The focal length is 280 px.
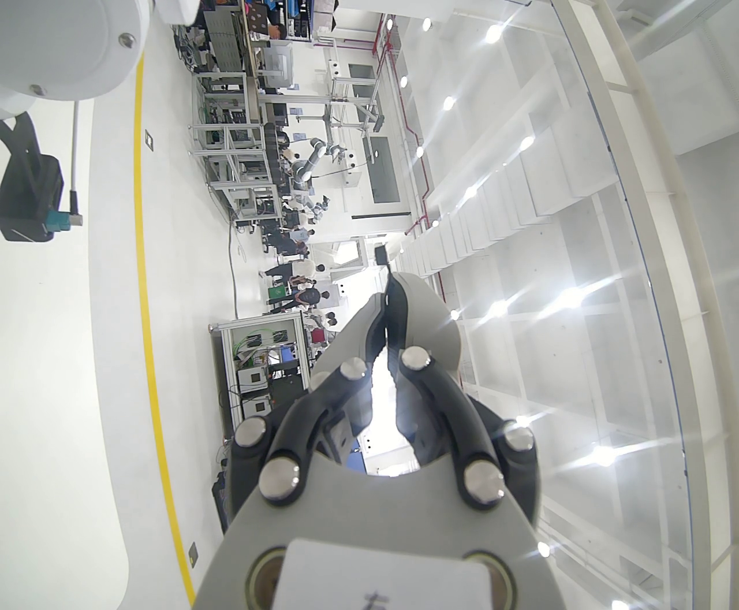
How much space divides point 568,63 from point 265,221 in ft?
15.51

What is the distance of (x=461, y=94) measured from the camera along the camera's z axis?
14.726 ft

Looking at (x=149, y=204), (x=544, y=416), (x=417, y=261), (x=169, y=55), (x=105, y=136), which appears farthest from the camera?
(x=417, y=261)

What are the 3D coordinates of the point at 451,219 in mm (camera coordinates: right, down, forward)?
(1265, -1274, 4875)

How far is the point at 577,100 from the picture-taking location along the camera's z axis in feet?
9.56

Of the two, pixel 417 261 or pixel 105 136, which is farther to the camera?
pixel 417 261

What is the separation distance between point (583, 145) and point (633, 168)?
703 millimetres

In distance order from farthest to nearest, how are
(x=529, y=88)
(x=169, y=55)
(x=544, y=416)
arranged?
1. (x=544, y=416)
2. (x=529, y=88)
3. (x=169, y=55)

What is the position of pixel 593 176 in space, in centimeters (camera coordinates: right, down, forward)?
(216.4, -117.1, 276.5)

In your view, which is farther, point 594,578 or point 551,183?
point 594,578

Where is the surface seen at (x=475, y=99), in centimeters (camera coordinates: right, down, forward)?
(152.7, -309.1, 437.4)

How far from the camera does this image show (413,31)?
16.864 feet

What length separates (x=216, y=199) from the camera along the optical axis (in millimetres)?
3738

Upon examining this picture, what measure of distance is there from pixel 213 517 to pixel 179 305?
1729 mm

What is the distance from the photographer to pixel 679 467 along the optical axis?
8.085ft

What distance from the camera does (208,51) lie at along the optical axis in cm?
338.1

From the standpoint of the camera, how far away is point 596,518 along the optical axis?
338.4cm

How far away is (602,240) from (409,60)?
4.89 metres

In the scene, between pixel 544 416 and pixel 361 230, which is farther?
pixel 361 230

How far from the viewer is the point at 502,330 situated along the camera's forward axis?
4590mm

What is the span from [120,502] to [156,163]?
2292mm

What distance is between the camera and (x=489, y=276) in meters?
4.70

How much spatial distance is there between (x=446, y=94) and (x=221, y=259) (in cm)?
472.3
